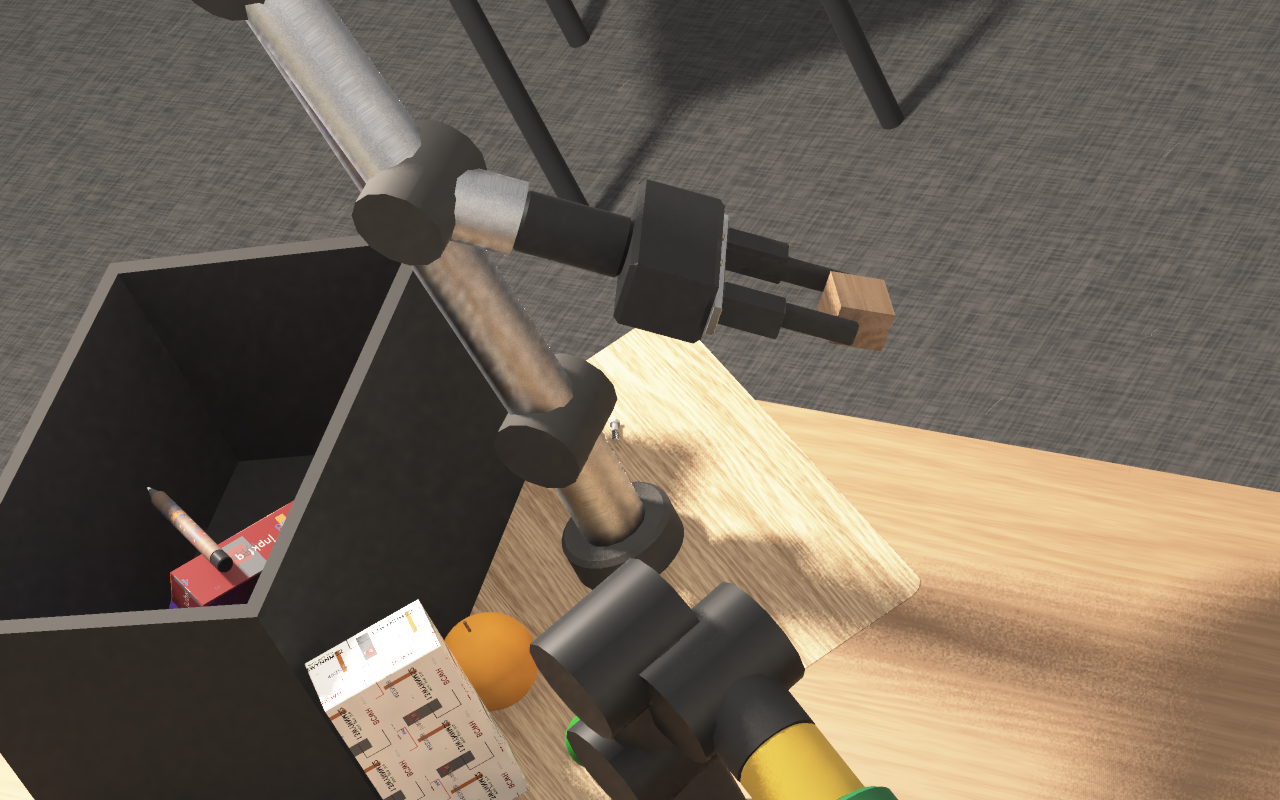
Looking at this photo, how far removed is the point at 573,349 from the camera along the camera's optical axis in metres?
5.032

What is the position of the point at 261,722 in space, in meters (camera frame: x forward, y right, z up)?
(3.231, -0.276, -0.235)

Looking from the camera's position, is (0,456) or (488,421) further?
(0,456)

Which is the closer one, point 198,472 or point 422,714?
point 422,714

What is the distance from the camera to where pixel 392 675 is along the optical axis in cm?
313.4

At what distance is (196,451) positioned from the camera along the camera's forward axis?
11.806 feet

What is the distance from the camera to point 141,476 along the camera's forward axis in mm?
3527

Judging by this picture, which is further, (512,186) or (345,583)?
(345,583)

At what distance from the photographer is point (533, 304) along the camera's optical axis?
5.123m

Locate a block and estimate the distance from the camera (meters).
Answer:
(860, 307), 3.034 meters

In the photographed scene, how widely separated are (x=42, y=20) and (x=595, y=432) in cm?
291.2

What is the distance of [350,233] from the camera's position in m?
5.373

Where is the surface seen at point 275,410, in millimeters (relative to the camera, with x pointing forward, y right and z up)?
(3590, -295, -8)

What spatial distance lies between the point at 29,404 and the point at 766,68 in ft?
3.224

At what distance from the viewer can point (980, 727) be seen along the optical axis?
3.092 meters

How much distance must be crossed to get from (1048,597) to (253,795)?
2.020ft

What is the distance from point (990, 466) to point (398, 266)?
0.490 metres

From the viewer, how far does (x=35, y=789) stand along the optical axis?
3.381 metres
